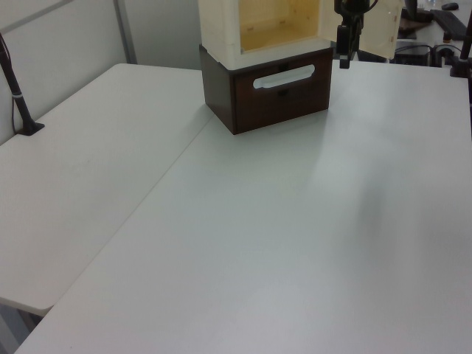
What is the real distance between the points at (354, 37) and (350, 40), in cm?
1.0
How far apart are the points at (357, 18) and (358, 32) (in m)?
0.055
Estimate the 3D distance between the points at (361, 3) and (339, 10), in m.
0.047
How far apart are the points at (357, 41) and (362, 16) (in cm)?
5.6
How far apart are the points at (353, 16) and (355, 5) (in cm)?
2.3
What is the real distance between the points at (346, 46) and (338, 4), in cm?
8.9
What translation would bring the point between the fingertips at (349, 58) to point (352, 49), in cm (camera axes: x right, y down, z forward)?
1.6, -2.9, 2.8
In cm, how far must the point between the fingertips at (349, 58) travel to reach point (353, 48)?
4.4
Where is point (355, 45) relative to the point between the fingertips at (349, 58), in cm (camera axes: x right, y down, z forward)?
2.0, -3.6, 1.8
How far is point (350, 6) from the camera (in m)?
0.938
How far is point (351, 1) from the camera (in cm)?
93.1
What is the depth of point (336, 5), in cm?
95.8
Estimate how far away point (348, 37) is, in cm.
94.7
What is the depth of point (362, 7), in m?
0.941
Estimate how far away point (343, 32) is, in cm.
94.6
